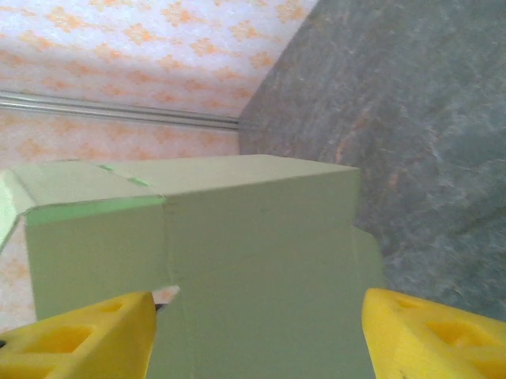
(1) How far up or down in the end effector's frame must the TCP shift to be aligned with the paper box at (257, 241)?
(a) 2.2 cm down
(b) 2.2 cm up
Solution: (a)
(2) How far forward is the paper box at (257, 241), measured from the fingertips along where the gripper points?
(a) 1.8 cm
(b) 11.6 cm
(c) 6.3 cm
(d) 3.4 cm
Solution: (c)
